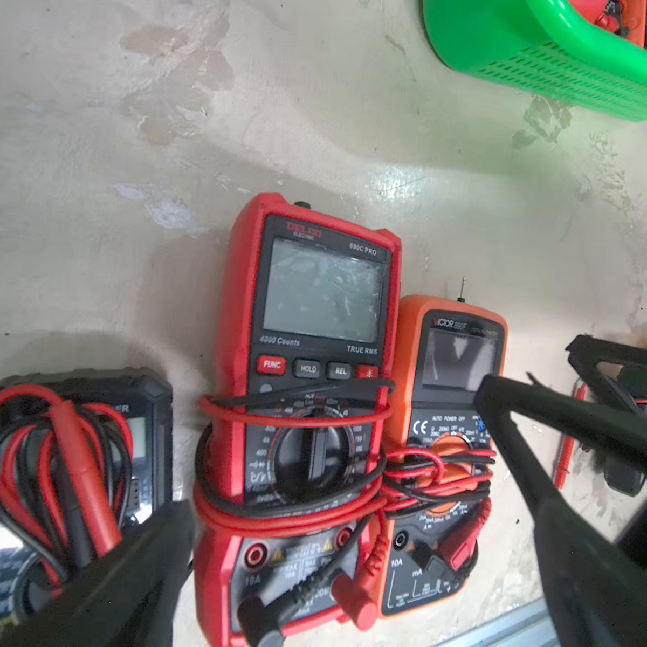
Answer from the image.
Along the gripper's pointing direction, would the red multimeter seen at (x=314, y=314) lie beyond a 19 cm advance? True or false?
false
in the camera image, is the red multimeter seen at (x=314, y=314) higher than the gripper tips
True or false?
true
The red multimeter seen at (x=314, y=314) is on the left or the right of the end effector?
left
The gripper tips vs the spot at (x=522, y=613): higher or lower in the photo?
higher
